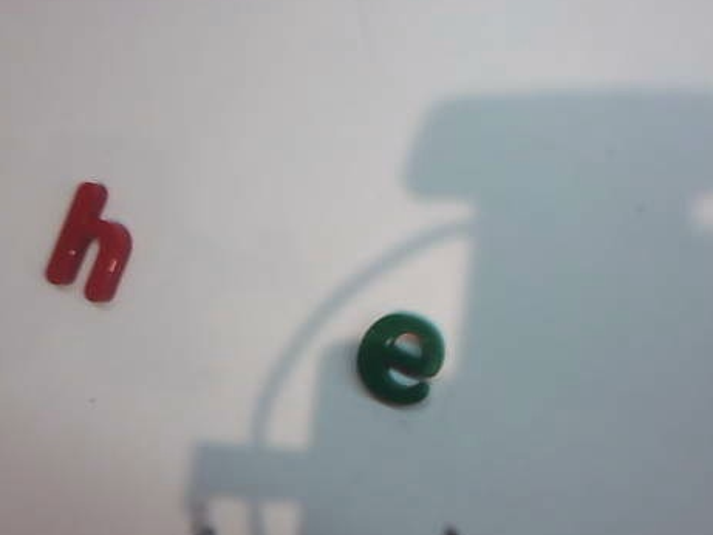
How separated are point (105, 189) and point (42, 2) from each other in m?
0.065

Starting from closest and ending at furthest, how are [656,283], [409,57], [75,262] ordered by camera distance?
1. [656,283]
2. [409,57]
3. [75,262]

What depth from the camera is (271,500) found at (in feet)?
0.643

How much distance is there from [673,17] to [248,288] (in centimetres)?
13.4

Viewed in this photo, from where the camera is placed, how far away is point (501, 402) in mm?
182

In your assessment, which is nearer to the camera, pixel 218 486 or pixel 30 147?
pixel 218 486

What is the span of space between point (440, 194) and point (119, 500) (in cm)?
12.7

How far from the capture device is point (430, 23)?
0.632ft

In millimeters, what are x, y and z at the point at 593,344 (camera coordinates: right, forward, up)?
(60, 177, -20)

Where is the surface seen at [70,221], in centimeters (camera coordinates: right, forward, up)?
(-8.4, 21.3, 1.3)

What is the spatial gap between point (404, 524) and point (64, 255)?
0.125 meters

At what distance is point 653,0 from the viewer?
17.8 cm

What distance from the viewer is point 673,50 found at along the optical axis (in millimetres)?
176

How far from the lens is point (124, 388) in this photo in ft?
0.687

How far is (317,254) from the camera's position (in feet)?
0.645

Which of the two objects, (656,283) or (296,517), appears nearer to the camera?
(656,283)

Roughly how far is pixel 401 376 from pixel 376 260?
0.106ft

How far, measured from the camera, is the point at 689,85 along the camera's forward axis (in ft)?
0.572

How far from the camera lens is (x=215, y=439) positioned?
0.201 metres

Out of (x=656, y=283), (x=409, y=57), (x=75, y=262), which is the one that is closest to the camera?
(x=656, y=283)

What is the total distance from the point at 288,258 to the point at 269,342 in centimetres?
2.4

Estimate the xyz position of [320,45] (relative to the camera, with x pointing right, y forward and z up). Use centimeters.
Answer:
(-1.0, 20.1, 6.3)
